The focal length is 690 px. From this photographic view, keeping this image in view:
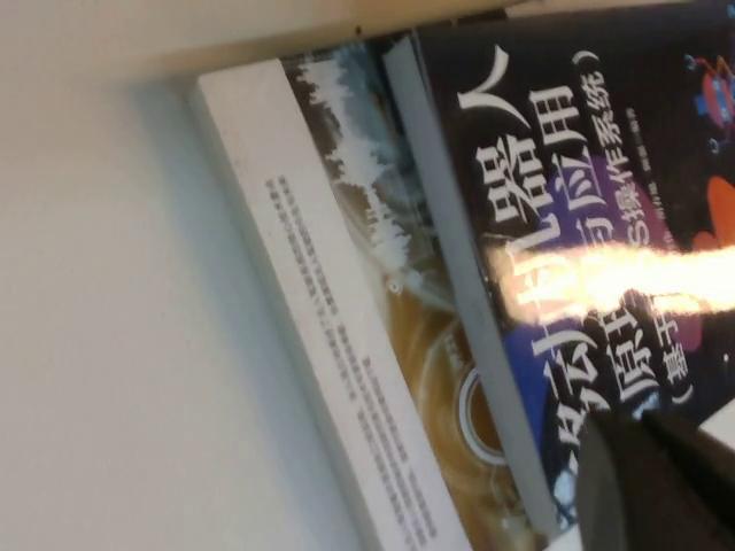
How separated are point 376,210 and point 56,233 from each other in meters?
0.094

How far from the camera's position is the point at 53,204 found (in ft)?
0.635

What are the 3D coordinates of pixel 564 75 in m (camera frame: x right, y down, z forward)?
(0.076, -0.080, 0.263)

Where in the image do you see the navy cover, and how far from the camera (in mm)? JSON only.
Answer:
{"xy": [574, 230], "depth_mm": 254}

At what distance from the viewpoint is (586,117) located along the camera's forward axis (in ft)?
0.875

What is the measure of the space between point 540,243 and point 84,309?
150mm

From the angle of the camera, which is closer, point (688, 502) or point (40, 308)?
point (688, 502)

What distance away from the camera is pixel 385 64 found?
235mm

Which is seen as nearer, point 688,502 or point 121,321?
point 688,502

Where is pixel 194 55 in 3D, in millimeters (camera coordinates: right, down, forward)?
(-53, -72, 218)

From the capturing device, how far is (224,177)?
0.208 m

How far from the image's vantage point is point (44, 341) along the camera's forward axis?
7.56 inches

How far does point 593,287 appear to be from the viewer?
0.839 feet

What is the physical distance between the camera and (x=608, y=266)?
262 mm

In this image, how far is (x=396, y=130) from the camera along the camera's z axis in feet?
0.770

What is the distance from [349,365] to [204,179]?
7.2 cm

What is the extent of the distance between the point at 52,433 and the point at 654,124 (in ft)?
0.830

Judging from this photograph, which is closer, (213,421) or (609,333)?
(213,421)
